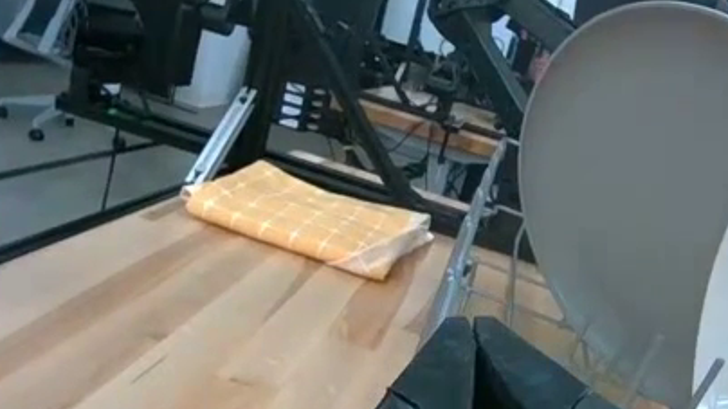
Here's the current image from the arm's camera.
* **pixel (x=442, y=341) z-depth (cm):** 9.1
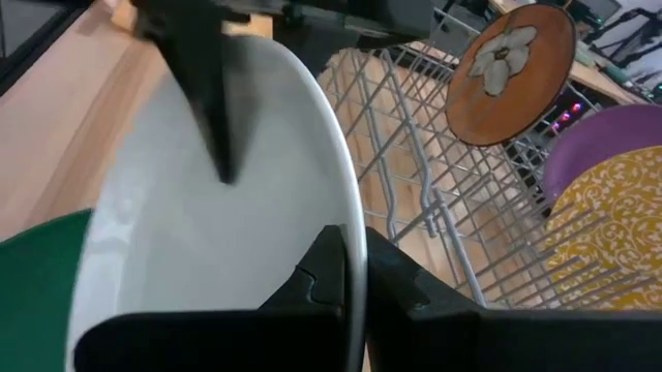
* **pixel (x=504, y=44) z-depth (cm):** 51.8
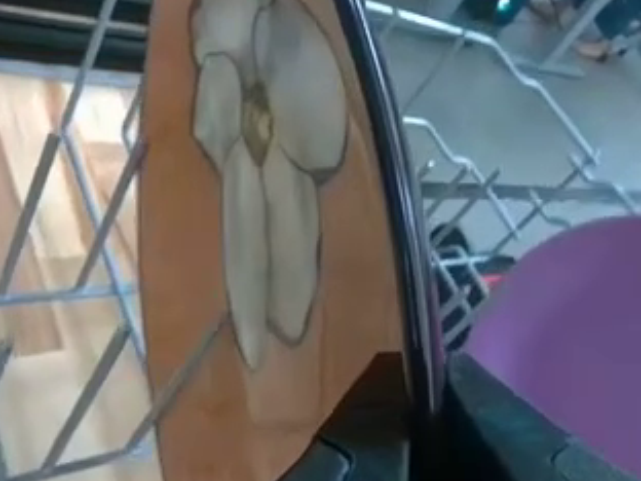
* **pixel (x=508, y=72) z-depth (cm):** 301.4
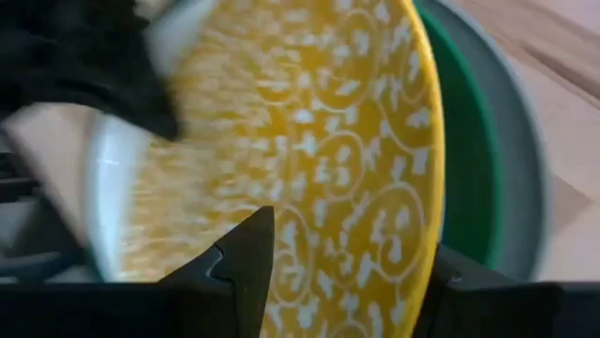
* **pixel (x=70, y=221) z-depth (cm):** 28.4
